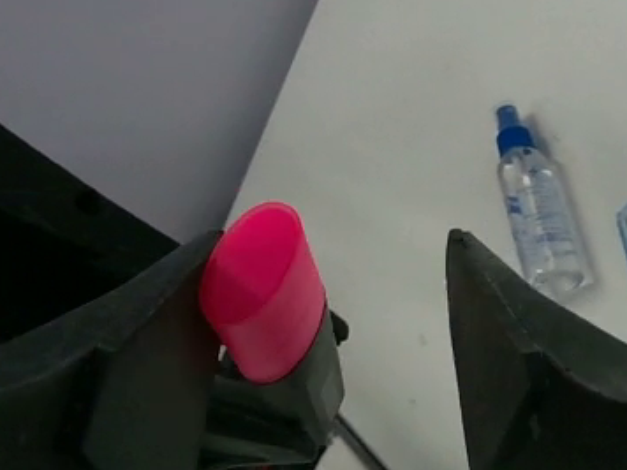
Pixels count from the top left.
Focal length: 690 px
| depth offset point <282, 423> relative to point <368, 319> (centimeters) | -34.4 |
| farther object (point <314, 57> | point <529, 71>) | point <314, 57> |
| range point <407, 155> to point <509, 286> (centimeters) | 44.3 |
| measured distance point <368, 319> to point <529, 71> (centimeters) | 21.5 |
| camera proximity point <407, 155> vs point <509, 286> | point <509, 286> |
